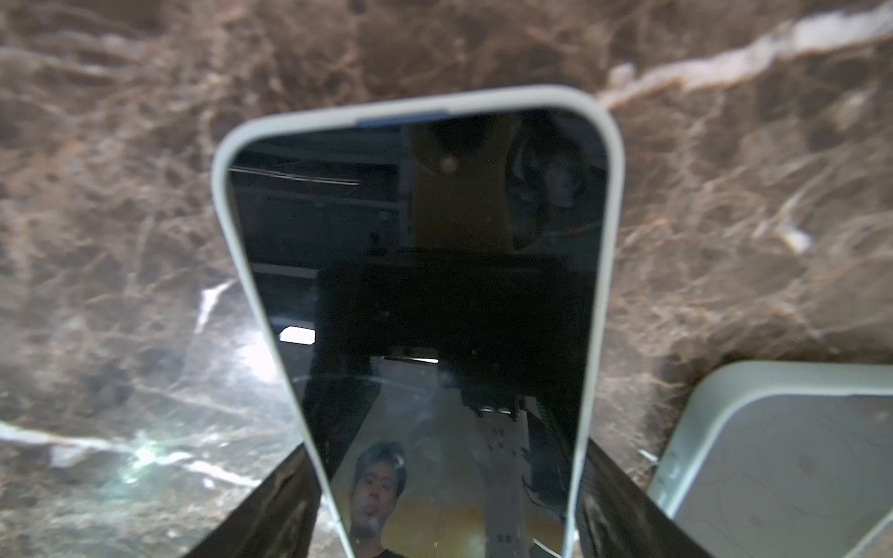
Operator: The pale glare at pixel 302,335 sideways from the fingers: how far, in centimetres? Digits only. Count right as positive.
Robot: -3.6
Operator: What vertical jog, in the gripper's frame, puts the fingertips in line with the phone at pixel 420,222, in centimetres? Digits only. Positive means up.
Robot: 6.6
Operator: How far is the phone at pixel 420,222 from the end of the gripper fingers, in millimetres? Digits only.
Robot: 67
